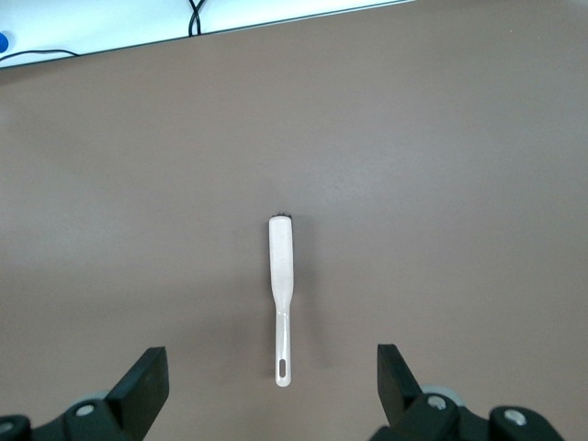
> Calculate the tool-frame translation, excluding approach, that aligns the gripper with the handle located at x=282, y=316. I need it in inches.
Left by 0.3 in; down by 5.5 in.
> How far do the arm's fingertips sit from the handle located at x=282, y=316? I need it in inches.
16.6 in.
